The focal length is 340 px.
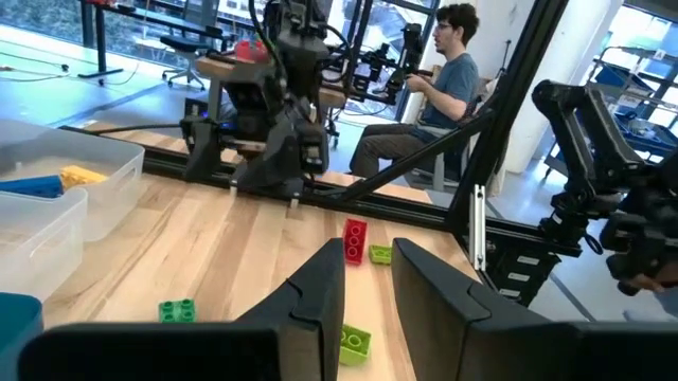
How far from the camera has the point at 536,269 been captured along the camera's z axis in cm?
69.5

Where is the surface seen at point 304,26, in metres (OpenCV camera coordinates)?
(-0.044, -0.201, 0.411)

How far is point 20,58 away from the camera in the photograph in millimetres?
3550

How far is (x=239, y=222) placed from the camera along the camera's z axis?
1.709 feet

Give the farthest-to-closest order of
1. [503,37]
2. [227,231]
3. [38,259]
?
[503,37]
[227,231]
[38,259]

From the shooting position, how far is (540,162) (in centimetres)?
427.7

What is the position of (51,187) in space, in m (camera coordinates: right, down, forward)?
(-0.365, -0.007, 0.427)

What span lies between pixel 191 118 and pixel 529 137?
4.243 m

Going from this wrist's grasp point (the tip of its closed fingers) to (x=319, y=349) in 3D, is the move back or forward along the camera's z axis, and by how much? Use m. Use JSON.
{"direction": "back", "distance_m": 0.055}

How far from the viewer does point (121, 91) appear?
3.468 meters

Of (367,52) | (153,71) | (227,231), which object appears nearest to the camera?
(227,231)

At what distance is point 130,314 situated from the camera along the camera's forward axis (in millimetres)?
332

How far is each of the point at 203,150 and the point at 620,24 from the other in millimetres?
4943

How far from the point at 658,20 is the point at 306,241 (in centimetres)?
511.7

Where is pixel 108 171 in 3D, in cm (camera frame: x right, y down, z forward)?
(-34.4, -3.2, 50.3)

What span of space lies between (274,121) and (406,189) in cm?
45.9

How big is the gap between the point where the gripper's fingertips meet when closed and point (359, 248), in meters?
0.401

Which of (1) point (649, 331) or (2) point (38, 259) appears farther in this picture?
(2) point (38, 259)

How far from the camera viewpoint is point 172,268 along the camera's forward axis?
0.402 meters

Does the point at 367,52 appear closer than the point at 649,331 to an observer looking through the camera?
No

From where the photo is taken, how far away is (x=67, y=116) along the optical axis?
265.1 centimetres

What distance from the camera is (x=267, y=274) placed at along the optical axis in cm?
43.4

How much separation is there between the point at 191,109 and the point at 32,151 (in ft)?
6.477

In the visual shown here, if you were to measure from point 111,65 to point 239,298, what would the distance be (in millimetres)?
4533

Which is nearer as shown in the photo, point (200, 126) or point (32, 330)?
point (32, 330)

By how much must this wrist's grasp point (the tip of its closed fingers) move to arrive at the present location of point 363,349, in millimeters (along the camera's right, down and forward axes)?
(12, 136, 230)

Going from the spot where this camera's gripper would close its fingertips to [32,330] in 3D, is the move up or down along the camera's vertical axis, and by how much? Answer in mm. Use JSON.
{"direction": "down", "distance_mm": 76}
